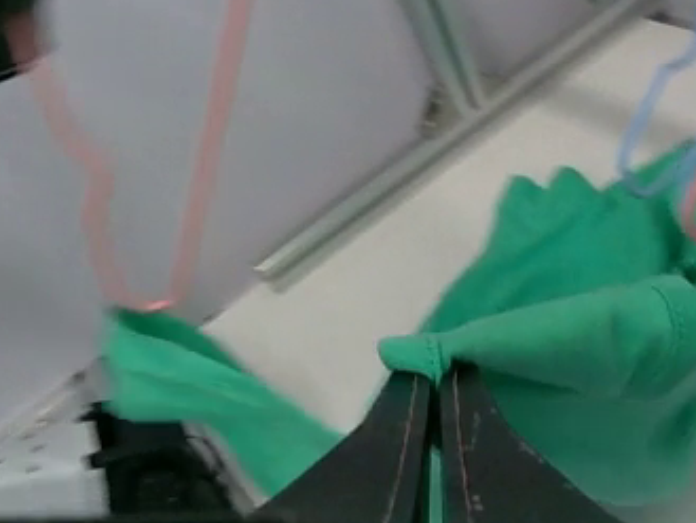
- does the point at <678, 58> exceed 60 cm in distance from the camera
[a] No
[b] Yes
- [b] Yes
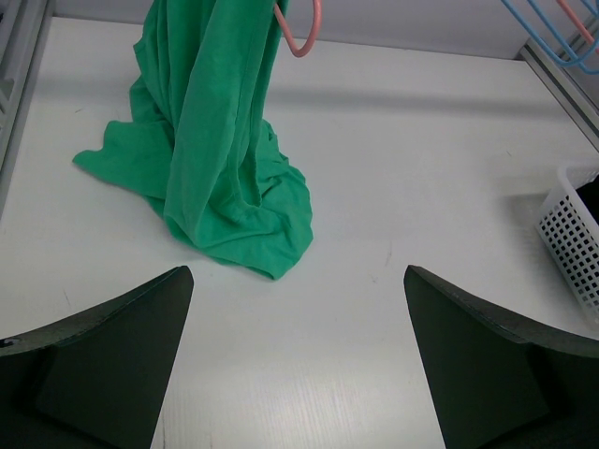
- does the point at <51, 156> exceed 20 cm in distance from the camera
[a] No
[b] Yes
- [b] Yes
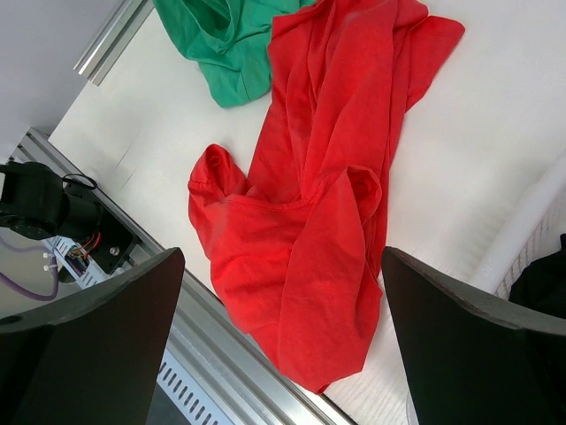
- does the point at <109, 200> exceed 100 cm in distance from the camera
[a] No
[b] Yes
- [a] No
